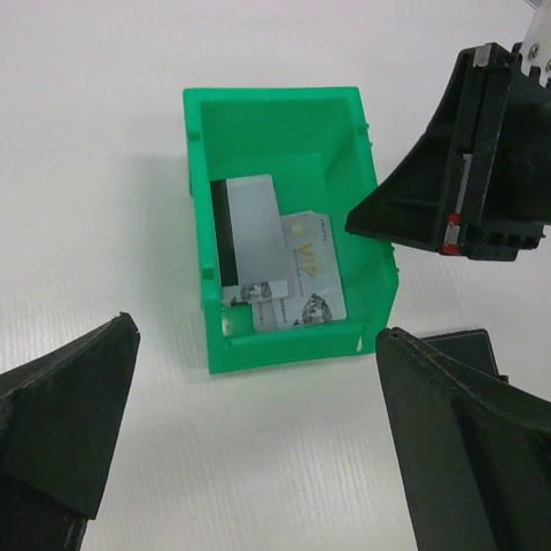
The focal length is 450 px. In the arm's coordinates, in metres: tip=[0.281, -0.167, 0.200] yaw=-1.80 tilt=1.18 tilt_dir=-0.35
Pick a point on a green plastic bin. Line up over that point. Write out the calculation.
Green plastic bin: at (304, 137)
Where the gripper would land: (189, 379)
Error right in the image ~ 0.071 m
Error up in the image ~ 0.178 m
Image right, in the arm's axes = (cos(yaw), sin(yaw)) = (cos(-1.80), sin(-1.80)) = (-0.227, -0.974)
Image up, in the arm's axes = (-sin(yaw), cos(yaw)) = (0.974, -0.227)
Move = error right * image right + error up * image up = 0.071 * (-0.227, -0.974) + 0.178 * (0.974, -0.227) = (0.157, -0.110) m
Target = tip + move = (0.281, -0.167) + (0.157, -0.110) = (0.438, -0.277) m
Length of the move = sqrt(0.157**2 + (-0.110)**2) = 0.192 m
Already lined up (within 0.02 m)? 0.192 >= 0.02, so no
